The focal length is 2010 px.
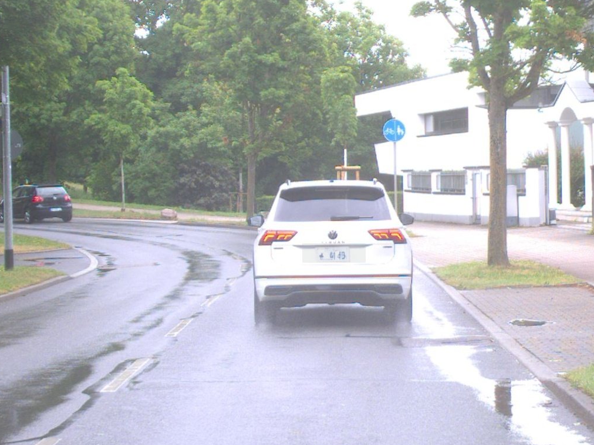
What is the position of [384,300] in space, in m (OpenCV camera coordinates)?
(0.95, 0.84, 21.72)

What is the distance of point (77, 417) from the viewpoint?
14.0 meters

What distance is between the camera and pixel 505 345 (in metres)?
20.6

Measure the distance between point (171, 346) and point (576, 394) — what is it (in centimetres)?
727

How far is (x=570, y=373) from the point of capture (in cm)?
1730

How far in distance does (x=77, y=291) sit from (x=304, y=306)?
1393 cm

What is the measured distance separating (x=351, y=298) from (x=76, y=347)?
3.01 m

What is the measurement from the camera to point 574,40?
29.9 m

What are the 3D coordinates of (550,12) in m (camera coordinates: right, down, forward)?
(3.70, -3.04, 29.17)

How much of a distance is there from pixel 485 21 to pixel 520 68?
999mm

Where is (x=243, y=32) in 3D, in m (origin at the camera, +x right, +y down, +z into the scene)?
(-1.77, -6.23, 66.36)

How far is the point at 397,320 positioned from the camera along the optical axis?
21.5 metres

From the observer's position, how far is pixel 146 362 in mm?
19152

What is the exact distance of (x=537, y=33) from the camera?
98.4 feet

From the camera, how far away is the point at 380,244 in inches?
858

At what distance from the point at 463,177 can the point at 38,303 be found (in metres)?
44.7

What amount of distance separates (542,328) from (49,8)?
14424 mm

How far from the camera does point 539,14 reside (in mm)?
31506
